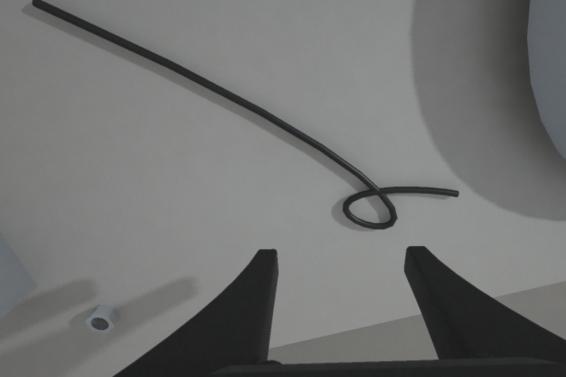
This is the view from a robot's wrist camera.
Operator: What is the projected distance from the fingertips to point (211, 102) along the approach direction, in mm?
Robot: Around 45 mm forward.
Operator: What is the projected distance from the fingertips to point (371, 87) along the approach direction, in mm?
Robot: Around 47 mm forward.
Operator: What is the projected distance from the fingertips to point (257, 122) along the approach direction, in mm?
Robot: Around 45 mm forward.
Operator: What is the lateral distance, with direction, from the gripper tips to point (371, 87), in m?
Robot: 0.015 m to the right to line up with point (371, 87).
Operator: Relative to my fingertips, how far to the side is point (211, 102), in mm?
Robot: Looks like 51 mm to the left.
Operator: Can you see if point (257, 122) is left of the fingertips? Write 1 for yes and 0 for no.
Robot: 1
